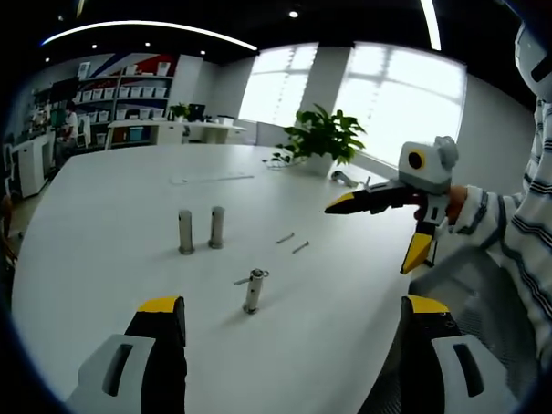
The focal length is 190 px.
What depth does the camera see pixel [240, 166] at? I'd say 0.773 m.
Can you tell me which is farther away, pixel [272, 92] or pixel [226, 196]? Pixel [272, 92] is the farther one.
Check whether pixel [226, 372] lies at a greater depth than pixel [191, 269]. no
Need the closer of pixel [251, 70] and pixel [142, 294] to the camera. Pixel [142, 294] is nearer the lens.
